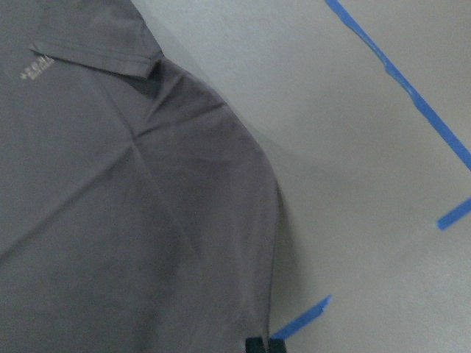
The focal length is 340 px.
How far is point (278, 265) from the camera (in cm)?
33.5
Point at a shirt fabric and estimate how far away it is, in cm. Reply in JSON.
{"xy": [140, 194], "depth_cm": 32.9}
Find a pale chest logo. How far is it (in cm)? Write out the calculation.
Pixel: (40, 65)
Opposite edges: (22, 79), (50, 57)
Size in the image = sqrt((50 - 22)**2 + (79 - 57)**2) = 36 px
True size ~ 3.7 cm
Distance from the camera = focal length * true size / size in the image = 340 * 3.7 / 36 = 34.9 cm
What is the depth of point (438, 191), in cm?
31.7
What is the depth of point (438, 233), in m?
0.313
